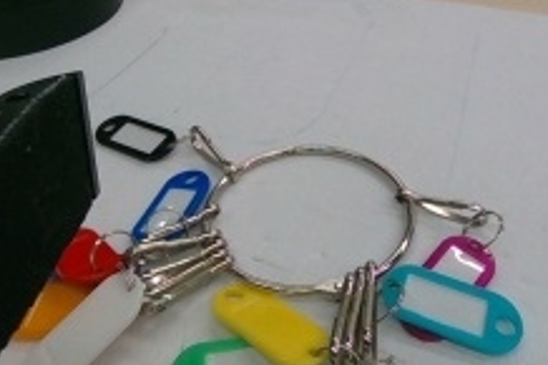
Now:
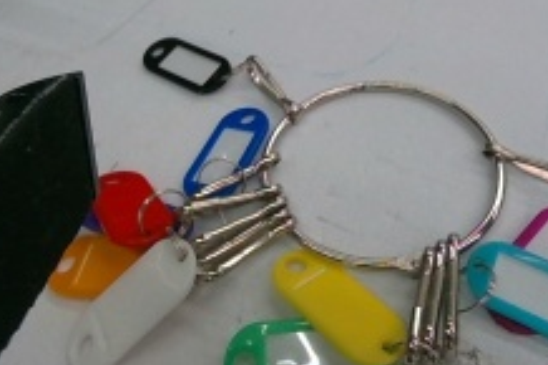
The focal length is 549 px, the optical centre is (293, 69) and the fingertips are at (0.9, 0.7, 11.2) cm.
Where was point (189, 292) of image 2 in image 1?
[136, 317]
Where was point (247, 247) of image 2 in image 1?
[190, 281]
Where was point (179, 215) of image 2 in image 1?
[128, 256]
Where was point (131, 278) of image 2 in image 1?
[82, 310]
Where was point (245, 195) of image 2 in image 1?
[188, 239]
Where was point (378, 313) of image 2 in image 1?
[305, 328]
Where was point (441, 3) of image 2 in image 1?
[360, 83]
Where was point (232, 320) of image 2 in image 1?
[175, 349]
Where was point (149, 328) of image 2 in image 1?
[99, 352]
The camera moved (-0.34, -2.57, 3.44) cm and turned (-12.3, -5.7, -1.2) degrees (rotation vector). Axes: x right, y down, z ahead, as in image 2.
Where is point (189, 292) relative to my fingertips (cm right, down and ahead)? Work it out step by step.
Same point in image 1: (136, 317)
Lens distortion: small
Without the rotation = (136, 317) rotated by (12.3, 5.7, 1.2) degrees = (199, 180)
Parallax in y = 180 - 292 = -112 px
Pixels from centre = 180 - 69 = 111 px
Depth = (focal length × move down - pixels from centre × move ahead) / parallax = (549 × (-2.57) - 111 × 3.44) / (-112) = (-1410.93 - 381.84) / (-112) = -1792.77 / (-112) = 16.0 cm
Right of the camera = (x - centre x) × depth / focal length = (189 - 293) × 16.0 / 549 = -3.0 cm
Down from the camera = (y - centre y) × depth / focal length = (292 - 69) × 16.0 / 549 = 6.5 cm
Offset = (right, down, depth) - fingertips = (-3.0, 6.5, 16.0) - (0.9, 0.7, 11.2) = (-3.9, 5.8, 4.8) cm
If I closed now, would that point be between the fingertips? no
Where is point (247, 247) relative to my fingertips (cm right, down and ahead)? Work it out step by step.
Same point in image 1: (190, 281)
Lens distortion: small
Without the rotation = (190, 281) rotated by (12.3, 5.7, 1.2) degrees = (247, 151)
Parallax in y = 151 - 247 = -96 px
Pixels from centre = 151 - 69 = 82 px
Depth = (focal length × move down - pixels from centre × move ahead) / parallax = (549 × (-2.57) - 82 × 3.44) / (-96) = (-1410.93 - 282.08) / (-96) = -1693.01 / (-96) = 17.6 cm
Right of the camera = (x - centre x) × depth / focal length = (247 - 293) × 17.6 / 549 = -1.5 cm
Down from the camera = (y - centre y) × depth / focal length = (247 - 69) × 17.6 / 549 = 5.7 cm
Offset = (right, down, depth) - fingertips = (-1.5, 5.7, 17.6) - (0.9, 0.7, 11.2) = (-2.4, 5.0, 6.4) cm
If I closed now, would that point be between the fingertips? no
